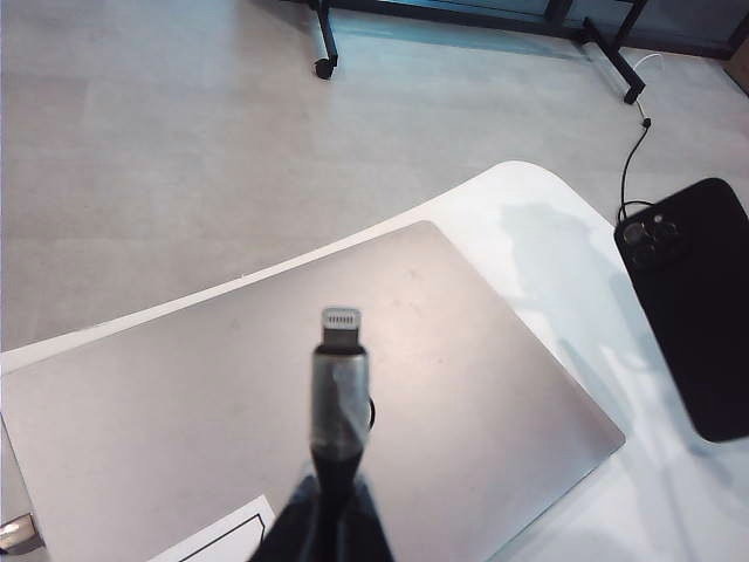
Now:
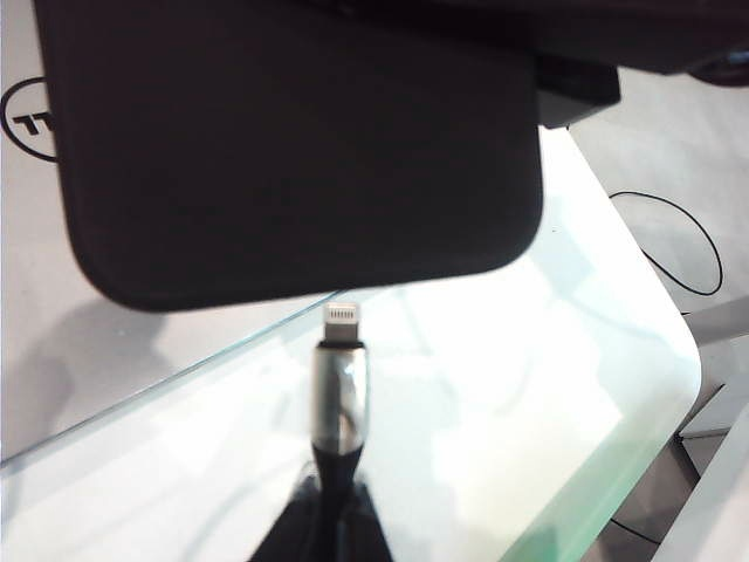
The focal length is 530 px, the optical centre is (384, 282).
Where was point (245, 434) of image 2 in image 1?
out of view
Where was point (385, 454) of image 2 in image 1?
out of view
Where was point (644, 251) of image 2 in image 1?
out of view
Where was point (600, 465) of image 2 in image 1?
out of view
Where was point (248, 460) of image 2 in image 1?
out of view
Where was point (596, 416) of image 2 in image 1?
out of view
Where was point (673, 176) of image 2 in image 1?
out of view
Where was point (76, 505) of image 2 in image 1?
out of view
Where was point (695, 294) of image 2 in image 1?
out of view
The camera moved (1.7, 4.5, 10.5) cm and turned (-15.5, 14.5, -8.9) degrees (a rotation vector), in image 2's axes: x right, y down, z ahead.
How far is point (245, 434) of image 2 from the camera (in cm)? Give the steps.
Same point in image 1: out of view, so can't triangulate
Depth by eye ≈ 22.6 cm
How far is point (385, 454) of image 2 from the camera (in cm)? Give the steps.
Same point in image 1: out of view, so can't triangulate
Depth by eye ≈ 25.6 cm
